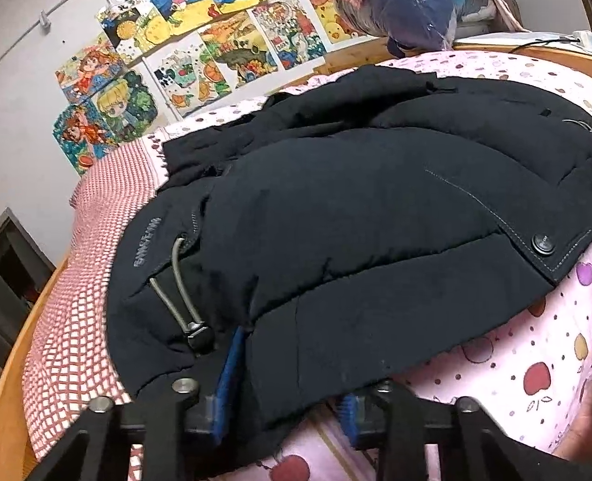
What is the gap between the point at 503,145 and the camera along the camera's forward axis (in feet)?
0.501

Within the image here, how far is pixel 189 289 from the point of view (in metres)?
0.129

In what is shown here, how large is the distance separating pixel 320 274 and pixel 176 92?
133.0 cm

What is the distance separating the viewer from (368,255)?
0.375 ft

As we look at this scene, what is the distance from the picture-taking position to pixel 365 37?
4.211 feet

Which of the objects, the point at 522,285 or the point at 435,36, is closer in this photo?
the point at 522,285

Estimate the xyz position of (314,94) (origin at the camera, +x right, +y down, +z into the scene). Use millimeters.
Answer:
(24, -186, 331)

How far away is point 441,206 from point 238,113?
0.676m

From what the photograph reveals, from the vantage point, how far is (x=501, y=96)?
22.4 centimetres

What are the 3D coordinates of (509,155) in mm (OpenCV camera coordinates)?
(143, -59, 146)

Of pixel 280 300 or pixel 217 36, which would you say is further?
pixel 217 36

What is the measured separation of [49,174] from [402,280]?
5.122 ft

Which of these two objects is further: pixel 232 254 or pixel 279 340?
pixel 232 254

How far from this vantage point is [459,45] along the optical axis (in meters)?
0.562

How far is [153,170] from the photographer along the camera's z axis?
532 mm

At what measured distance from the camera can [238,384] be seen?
3.56 inches

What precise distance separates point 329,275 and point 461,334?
5.6cm

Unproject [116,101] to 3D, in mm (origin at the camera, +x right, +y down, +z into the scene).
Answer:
(-802, -650, 1007)

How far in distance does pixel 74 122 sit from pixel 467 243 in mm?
1494

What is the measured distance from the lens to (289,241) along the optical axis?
4.83 inches

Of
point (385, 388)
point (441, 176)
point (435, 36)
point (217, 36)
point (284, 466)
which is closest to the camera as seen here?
point (385, 388)

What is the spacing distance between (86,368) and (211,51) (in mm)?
1364

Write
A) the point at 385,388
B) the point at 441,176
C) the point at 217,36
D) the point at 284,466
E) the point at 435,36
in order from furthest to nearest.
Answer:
1. the point at 217,36
2. the point at 435,36
3. the point at 441,176
4. the point at 284,466
5. the point at 385,388
